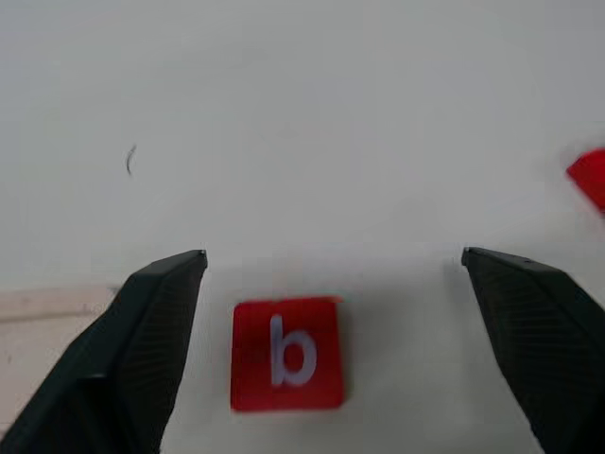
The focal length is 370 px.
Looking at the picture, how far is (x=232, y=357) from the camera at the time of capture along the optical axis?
11.0 cm

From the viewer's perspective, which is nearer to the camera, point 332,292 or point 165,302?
point 165,302

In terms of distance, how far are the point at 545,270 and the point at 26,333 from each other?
152 mm

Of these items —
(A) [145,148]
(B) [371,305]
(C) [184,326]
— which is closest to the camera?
(C) [184,326]

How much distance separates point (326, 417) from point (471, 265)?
0.057m

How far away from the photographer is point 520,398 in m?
0.076

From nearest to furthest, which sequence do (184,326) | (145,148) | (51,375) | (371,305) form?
1. (51,375)
2. (184,326)
3. (371,305)
4. (145,148)

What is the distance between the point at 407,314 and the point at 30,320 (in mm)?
126

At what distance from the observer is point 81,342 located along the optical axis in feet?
0.199

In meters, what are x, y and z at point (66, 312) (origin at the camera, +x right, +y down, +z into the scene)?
(-0.079, 0.029, 0.126)

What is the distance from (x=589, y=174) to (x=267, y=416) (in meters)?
0.136

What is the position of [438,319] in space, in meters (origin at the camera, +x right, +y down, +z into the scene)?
(0.043, 0.028, 0.114)

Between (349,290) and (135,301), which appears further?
(349,290)

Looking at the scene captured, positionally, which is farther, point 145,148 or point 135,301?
point 145,148

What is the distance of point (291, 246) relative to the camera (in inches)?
5.20

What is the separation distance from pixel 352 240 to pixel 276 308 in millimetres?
37

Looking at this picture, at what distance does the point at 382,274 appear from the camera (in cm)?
12.5

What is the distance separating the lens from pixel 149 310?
0.067 metres

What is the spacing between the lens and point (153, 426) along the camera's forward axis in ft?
0.218

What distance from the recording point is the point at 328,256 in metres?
0.129

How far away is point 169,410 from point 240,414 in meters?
0.035

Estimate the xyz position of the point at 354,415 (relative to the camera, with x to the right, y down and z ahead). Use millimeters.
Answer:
(16, 52, 102)

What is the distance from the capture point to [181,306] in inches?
3.24
